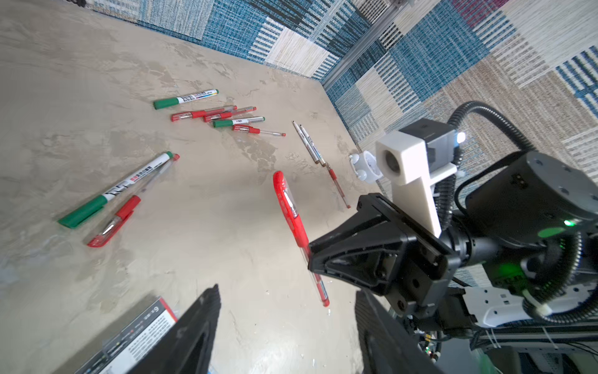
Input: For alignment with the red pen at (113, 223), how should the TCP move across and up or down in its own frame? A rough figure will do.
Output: Left 0.19 meters and down 0.06 meters.
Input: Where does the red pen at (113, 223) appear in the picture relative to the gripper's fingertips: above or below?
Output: Above.
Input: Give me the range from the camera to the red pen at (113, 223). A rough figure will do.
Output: 0.24 meters.
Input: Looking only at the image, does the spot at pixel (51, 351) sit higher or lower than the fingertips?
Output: Lower.
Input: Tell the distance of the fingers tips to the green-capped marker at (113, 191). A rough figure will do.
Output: 0.26 meters.
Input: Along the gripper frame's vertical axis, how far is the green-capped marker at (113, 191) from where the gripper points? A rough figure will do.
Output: Down 0.03 meters.
